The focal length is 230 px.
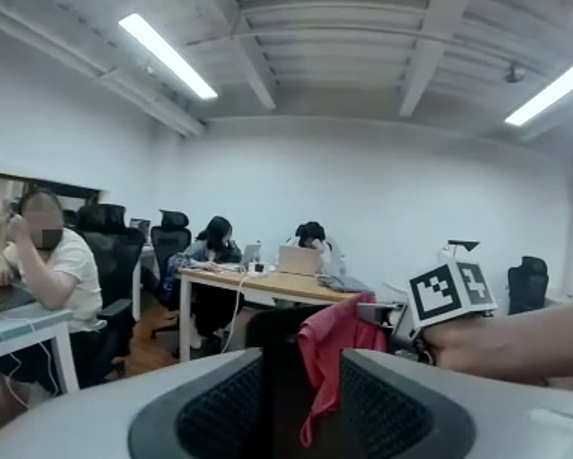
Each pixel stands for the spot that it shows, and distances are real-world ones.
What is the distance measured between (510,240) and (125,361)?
4.08m

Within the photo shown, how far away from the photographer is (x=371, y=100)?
98.62 inches

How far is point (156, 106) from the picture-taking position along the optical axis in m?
2.33

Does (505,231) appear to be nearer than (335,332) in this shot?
No

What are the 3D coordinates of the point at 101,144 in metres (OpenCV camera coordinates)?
(-2.299, -1.087, 2.352)

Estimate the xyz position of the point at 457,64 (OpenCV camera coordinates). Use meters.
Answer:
(1.654, -1.672, 1.647)

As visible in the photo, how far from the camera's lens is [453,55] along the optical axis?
5.122ft

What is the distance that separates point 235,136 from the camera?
2.97 meters

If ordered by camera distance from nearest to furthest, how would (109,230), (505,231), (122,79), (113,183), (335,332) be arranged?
(335,332) → (109,230) → (122,79) → (505,231) → (113,183)

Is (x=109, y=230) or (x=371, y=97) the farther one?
(x=371, y=97)

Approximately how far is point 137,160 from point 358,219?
122.27 inches

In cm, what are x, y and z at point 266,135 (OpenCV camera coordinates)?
(-27.0, -122.9, 286.8)

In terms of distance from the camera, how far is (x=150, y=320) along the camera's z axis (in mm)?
2025

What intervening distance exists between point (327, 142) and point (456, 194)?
165.2 cm

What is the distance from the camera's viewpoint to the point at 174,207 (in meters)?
3.11

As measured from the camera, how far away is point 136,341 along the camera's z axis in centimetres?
161.1

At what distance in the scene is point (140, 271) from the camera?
8.241ft

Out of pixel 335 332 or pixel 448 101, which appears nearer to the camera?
pixel 335 332

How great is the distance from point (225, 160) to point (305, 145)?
3.544 ft

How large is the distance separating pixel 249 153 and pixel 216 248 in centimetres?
159.0

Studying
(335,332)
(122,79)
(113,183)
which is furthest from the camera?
(113,183)

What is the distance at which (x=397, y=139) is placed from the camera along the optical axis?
246.9 centimetres

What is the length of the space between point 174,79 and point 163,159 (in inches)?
45.91
